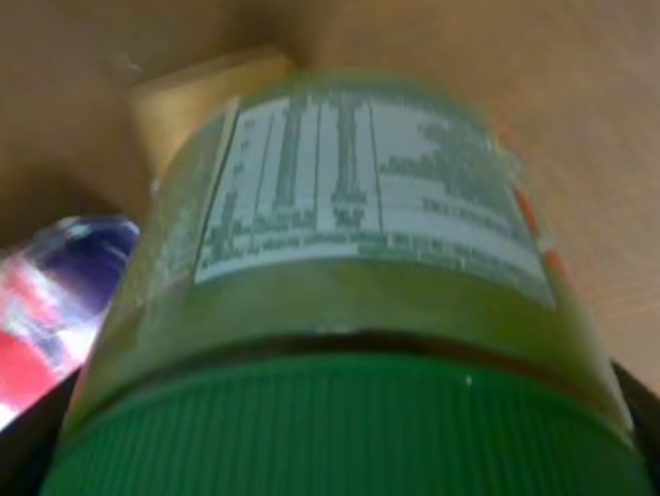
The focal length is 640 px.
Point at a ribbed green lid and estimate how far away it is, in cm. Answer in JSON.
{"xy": [335, 434], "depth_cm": 5.3}
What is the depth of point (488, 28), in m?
0.19
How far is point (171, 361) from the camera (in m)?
0.06
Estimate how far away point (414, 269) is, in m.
0.07
